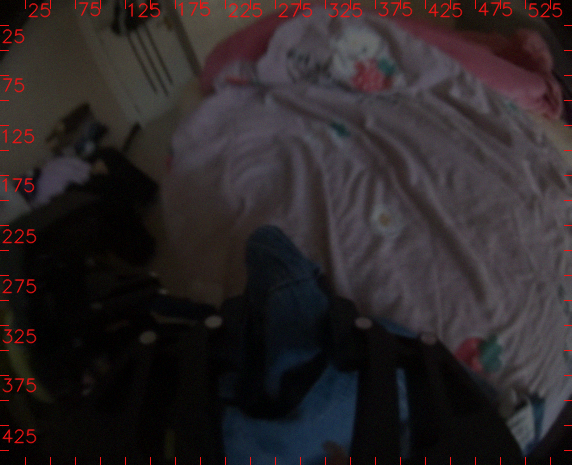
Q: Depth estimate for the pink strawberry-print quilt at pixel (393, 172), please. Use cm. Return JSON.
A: {"estimate_cm": 20.4}
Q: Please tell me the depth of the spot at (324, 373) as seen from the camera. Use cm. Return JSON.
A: {"estimate_cm": 9.1}
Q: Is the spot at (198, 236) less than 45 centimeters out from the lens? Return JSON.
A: {"estimate": true}
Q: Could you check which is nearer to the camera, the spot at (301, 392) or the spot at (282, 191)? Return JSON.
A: {"estimate": "spot at (301, 392)"}
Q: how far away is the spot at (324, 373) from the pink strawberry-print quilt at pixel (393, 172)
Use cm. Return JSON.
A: {"estimate_cm": 19.6}
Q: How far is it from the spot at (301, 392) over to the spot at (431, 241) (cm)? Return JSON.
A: {"estimate_cm": 15.2}
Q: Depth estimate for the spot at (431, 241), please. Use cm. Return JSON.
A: {"estimate_cm": 15.7}
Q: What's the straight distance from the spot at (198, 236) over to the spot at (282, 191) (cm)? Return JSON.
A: {"estimate_cm": 10.1}
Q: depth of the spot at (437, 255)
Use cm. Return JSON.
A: {"estimate_cm": 14.9}
